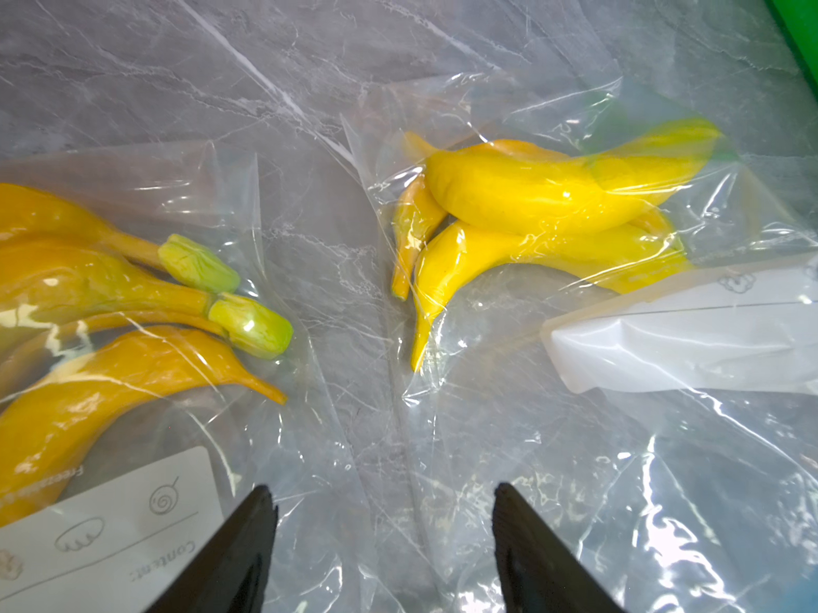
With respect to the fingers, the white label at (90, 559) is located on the left.
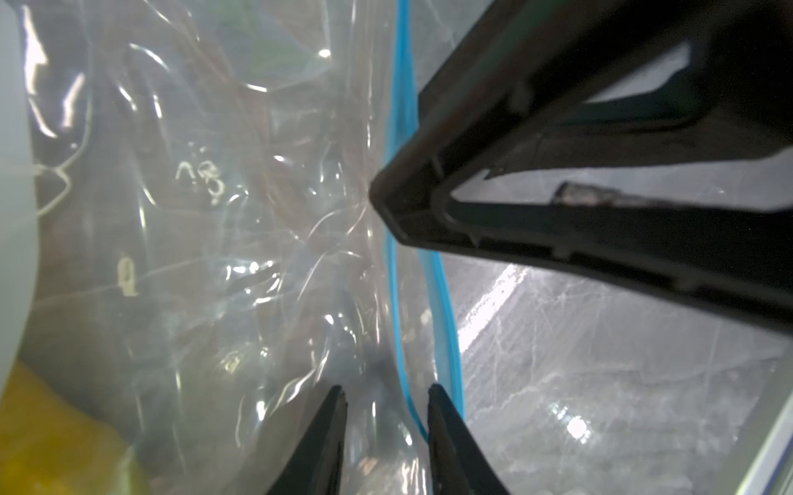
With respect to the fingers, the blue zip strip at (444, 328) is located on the right.
